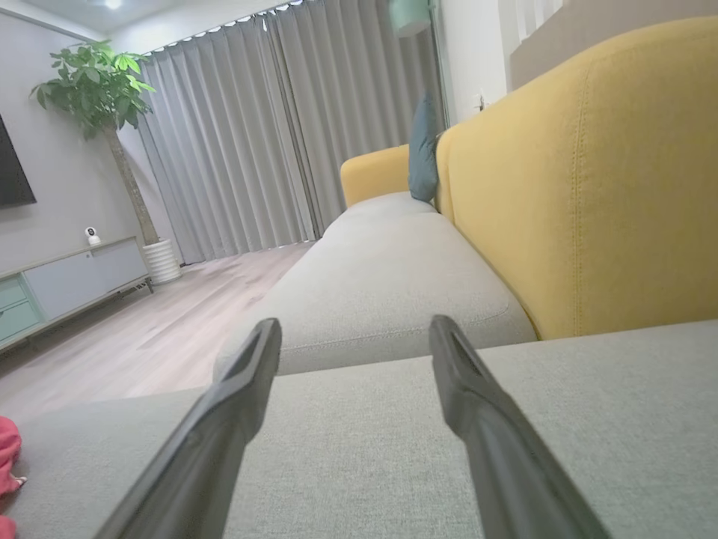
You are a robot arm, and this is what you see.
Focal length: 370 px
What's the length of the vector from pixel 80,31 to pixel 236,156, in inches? 64.7in
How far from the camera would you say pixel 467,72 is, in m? 2.331m
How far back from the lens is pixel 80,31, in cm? 323.0cm
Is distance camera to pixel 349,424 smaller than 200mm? no
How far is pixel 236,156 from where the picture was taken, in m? 3.737m
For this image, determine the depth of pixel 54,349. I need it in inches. 81.7in
